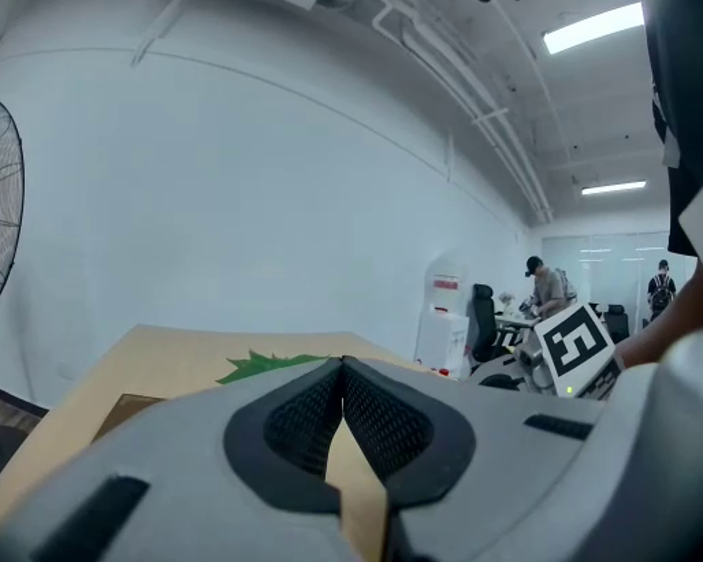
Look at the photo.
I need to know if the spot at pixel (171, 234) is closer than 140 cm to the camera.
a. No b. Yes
b
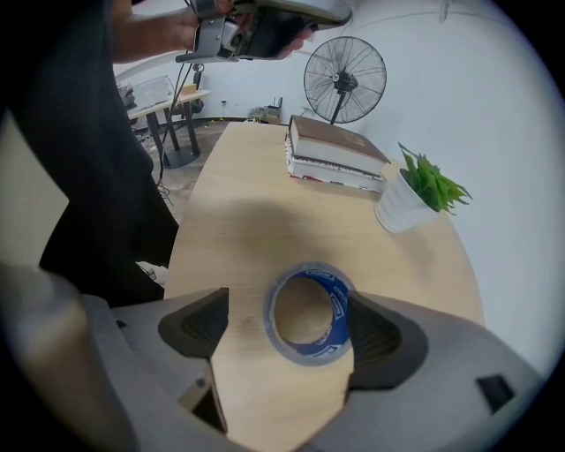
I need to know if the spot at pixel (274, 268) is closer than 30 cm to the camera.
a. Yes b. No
a
